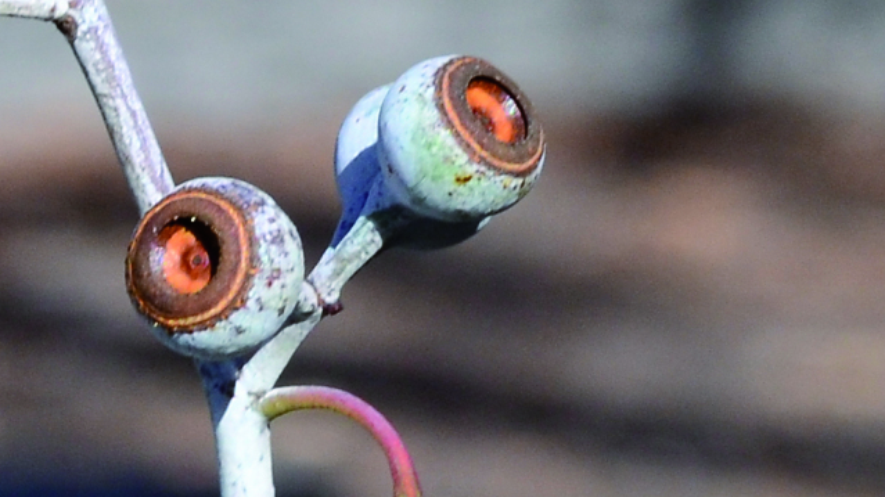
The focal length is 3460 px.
Is the gum nut at (216,267)'s width under 0.95 inches? (Y/N) Y
